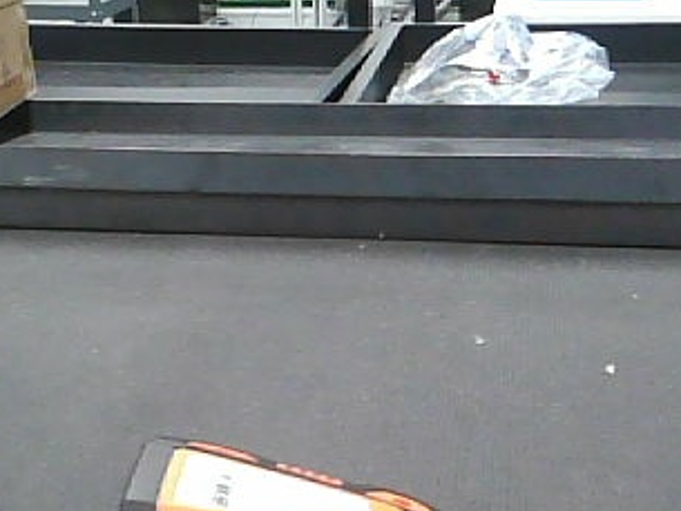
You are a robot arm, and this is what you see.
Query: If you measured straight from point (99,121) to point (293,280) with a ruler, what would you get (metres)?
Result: 0.473
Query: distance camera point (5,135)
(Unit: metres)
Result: 1.230
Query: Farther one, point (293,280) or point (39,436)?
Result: point (293,280)
